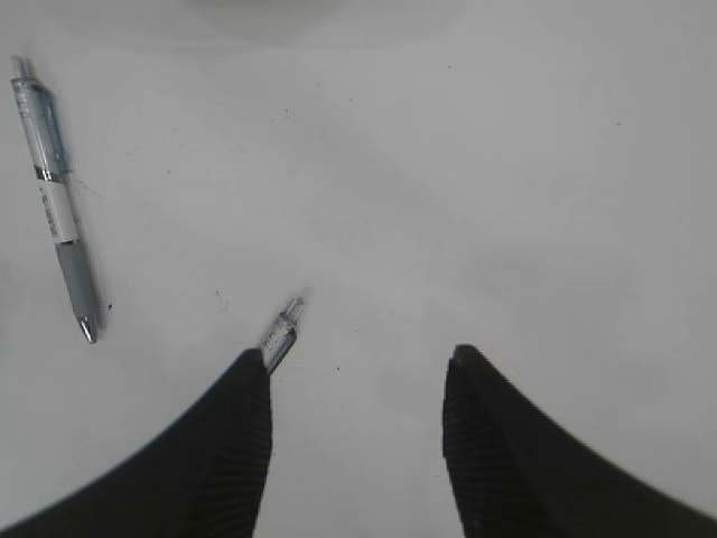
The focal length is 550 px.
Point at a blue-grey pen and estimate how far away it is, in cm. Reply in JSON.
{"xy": [36, 101], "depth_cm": 27.7}
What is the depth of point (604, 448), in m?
0.335
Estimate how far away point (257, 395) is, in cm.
10.0
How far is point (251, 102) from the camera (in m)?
0.292
